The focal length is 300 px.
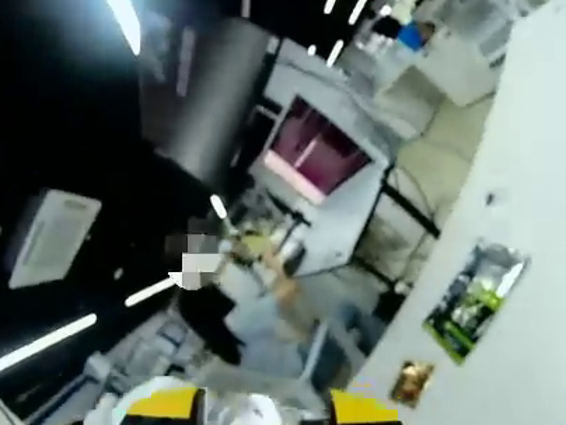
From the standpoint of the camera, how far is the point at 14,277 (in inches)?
62.19

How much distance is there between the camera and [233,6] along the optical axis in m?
2.90

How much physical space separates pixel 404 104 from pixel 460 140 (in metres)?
1.08

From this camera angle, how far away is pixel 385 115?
3280mm

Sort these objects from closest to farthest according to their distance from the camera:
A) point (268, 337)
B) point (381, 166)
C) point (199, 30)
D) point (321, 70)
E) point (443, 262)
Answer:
point (443, 262) → point (199, 30) → point (381, 166) → point (268, 337) → point (321, 70)

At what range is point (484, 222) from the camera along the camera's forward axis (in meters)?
0.39

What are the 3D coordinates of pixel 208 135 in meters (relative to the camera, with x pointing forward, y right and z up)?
(0.751, -0.193, 0.208)

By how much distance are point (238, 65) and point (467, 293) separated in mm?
543

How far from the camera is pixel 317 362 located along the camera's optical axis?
0.98 metres

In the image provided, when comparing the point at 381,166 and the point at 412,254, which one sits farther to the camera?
the point at 412,254

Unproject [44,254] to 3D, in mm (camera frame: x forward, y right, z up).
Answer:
(1904, -2016, -281)

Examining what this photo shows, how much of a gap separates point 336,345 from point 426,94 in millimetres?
2995

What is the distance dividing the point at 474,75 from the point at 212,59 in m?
2.40

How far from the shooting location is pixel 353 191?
66.1 centimetres

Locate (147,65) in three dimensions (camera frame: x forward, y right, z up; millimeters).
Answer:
(632, -328, 387)

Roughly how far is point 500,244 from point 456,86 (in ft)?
8.41

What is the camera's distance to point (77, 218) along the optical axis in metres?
2.21

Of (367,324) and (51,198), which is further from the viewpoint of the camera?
(51,198)

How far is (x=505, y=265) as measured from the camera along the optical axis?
0.29 meters

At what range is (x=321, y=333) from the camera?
107.0 centimetres

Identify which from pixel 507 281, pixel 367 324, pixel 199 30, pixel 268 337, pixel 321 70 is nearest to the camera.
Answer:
pixel 507 281

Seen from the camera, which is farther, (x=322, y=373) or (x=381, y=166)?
(x=322, y=373)

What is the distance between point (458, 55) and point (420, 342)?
2.46 metres
